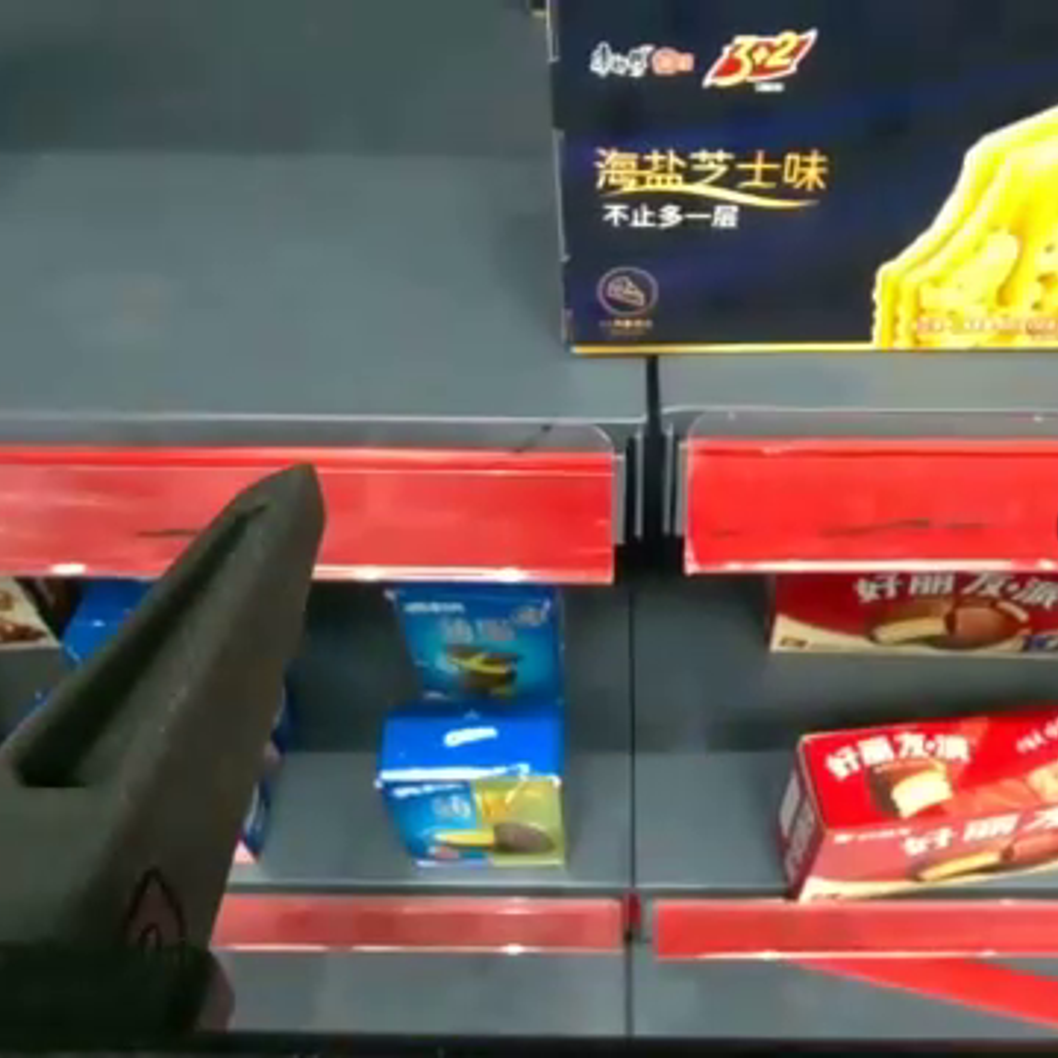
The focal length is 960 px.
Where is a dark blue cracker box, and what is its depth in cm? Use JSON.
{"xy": [468, 780], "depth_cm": 50.7}
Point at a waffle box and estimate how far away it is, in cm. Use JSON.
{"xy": [865, 174], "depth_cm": 23.6}
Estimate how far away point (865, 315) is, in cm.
27.0
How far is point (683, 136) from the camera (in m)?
0.228
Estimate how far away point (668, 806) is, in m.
0.628
